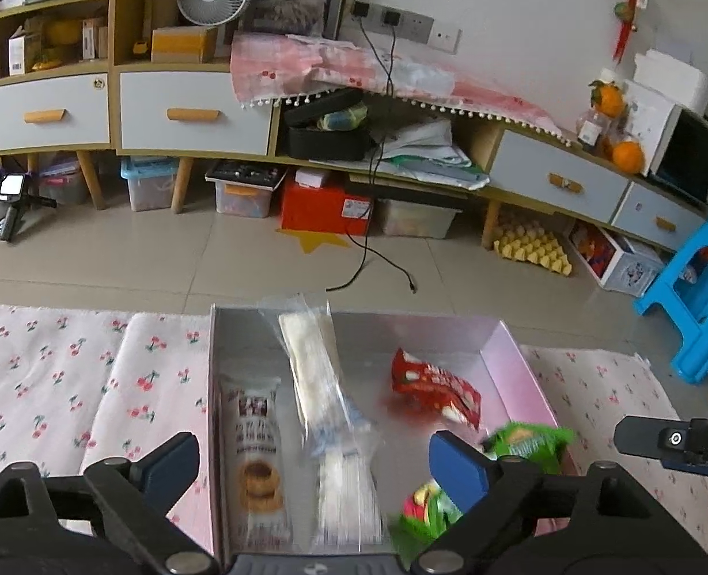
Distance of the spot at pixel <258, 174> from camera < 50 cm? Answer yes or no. no
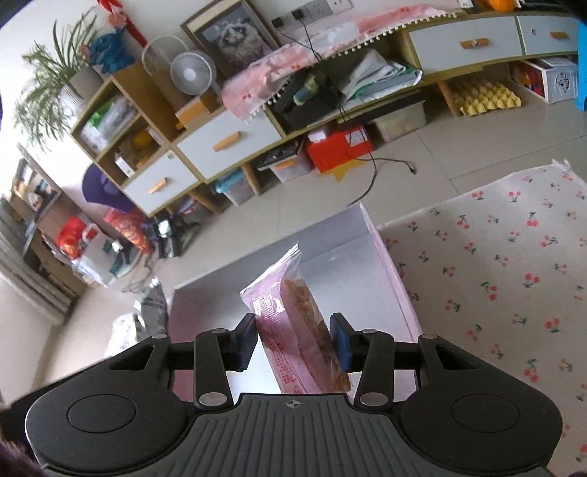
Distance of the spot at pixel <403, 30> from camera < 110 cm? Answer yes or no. yes
